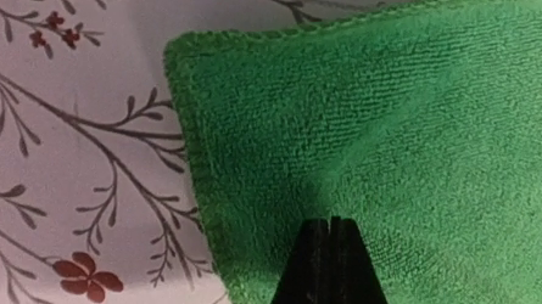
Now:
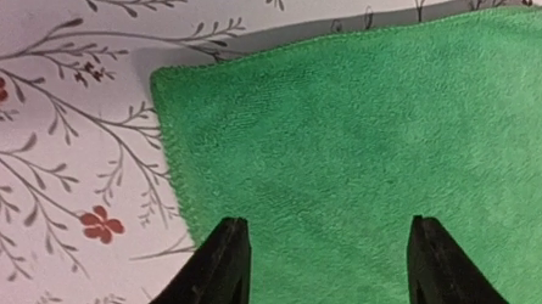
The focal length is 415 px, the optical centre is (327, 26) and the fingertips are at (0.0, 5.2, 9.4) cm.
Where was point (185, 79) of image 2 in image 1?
[235, 55]
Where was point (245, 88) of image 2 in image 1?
[347, 72]
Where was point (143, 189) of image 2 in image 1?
[153, 232]
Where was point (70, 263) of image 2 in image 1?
out of view
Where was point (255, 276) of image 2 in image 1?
out of view
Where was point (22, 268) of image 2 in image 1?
out of view
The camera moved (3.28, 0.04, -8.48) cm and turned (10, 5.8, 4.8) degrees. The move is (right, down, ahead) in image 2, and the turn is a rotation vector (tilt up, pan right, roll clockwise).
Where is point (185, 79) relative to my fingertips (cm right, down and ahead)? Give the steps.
In image 1: (235, 55)
Lens distortion: small
With the camera's turn undone = (235, 55) rotated by (-10, -5.8, -4.8) degrees = (192, 141)
Disparity in y = 141 − 79 = 62 px
Pixels from centre = 141 − 26 = 115 px
Depth = (focal length × move down − pixels from centre × move ahead) / disparity = (415 × 0.04 − 115 × (-8.48)) / 62 = (16.6 − (-975.2)) / 62 = 991.8 / 62 = 16.0 cm
Right of the camera ≈ -5.7 cm
Down from the camera ≈ 2.2 cm
From the fingertips = (right, down, depth) − fingertips = (-5.7, 2.2, 16.0) − (0.0, 5.2, 9.4) = (-5.7, -3.0, 6.6) cm
Would the fingertips close on that exact spot? no
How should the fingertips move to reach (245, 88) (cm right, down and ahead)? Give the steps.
In image 1: (347, 72)
Lens distortion: small
With the camera's turn undone = (347, 72) rotated by (-10, -5.8, -4.8) degrees = (312, 147)
Disparity in x = 312 − 245 = 67 px
Pixels from centre = 312 − 327 = -15 px
Depth = (focal length × move right − pixels from centre × move ahead) / disparity = (415 × 3.28 − (-15) × (-8.48)) / 67 = (1361.2 − 127.2) / 67 = 1234 / 67 = 18.4 cm
Right of the camera = (x − centre x) × depth / focal length = (245 − 327) × 18.4 / 415 = -3.6 cm
Down from the camera = (y − centre y) × depth / focal length = (88 − 26) × 18.4 / 415 = 2.7 cm
From the fingertips = (right, down, depth) − fingertips = (-3.6, 2.7, 18.4) − (0.0, 5.2, 9.4) = (-3.6, -2.5, 9.0) cm
Would the fingertips close on that exact spot? no
